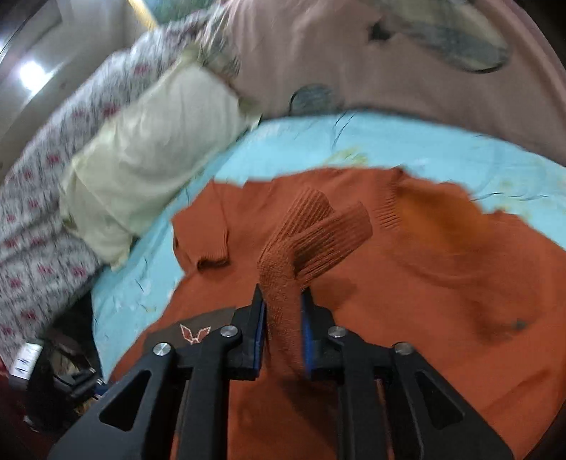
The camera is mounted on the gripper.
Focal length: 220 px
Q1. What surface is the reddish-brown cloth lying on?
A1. It is lying on a light blue sheet with a faint pattern.

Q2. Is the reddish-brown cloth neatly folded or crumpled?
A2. Crumpled

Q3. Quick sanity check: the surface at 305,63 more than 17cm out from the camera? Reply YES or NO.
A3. YES

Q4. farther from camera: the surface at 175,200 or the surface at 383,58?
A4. surface at 175,200

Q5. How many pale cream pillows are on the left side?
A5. One

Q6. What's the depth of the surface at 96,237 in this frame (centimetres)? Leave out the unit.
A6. 42.0

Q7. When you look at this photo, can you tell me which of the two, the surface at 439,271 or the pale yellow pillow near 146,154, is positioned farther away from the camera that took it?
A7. pale yellow pillow near 146,154

